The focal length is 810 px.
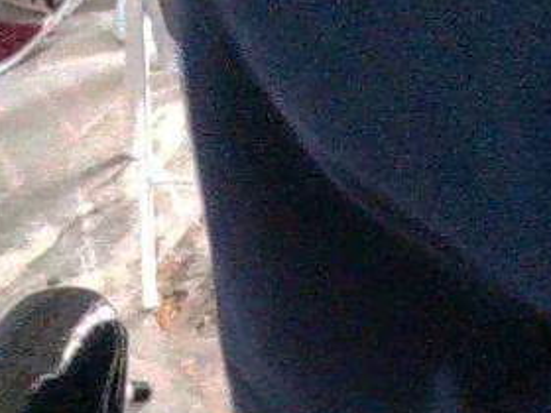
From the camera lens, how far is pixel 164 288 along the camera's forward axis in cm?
110.1

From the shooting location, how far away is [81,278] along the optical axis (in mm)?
1095

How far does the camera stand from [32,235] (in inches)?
45.35

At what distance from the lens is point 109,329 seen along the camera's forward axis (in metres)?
0.09

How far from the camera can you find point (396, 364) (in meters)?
0.09

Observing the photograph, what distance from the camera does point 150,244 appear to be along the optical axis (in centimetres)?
106.3

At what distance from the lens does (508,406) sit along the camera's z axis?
0.314 feet

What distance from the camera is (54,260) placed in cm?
111.7
